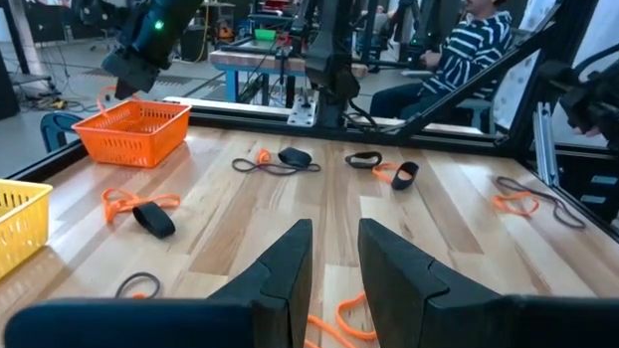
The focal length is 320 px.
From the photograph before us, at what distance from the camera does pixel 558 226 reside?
41.5 cm

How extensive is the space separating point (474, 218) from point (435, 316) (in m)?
0.410

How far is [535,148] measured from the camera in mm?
573

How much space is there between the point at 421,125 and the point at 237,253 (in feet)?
1.442

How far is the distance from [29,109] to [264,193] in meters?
3.786

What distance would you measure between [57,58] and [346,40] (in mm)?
5408

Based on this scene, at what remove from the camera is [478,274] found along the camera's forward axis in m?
0.322

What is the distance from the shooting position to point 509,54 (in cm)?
55.1

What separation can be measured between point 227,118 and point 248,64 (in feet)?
3.581

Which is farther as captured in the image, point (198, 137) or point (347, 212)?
point (198, 137)

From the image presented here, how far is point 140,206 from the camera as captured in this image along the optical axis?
0.341m

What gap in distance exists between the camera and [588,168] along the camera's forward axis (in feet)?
1.999

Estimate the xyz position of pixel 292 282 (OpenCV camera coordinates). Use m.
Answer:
(-0.003, 0.021, 0.063)

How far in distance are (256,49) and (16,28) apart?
369.5 cm

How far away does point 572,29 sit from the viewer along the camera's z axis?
1.726ft

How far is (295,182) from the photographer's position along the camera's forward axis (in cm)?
46.3

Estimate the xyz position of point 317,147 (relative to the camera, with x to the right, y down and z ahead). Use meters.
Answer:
(0.015, -0.048, 0.586)

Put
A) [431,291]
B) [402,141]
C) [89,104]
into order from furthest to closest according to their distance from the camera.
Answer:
[89,104] > [402,141] > [431,291]

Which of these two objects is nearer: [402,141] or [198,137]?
[198,137]

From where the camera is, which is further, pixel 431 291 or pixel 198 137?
pixel 198 137

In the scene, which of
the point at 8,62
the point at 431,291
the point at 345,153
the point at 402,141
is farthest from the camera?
the point at 8,62

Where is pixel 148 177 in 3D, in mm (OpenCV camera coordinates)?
(-221, 5, 442)

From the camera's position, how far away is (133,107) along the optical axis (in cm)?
56.6
